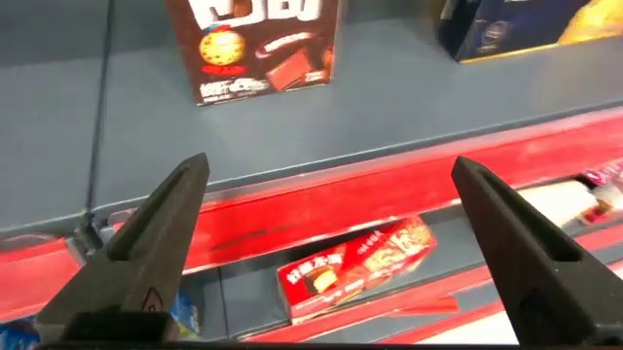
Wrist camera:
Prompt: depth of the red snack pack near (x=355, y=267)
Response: 46.0 cm.

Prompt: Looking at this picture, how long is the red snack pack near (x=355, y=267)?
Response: 24.0 cm end to end.

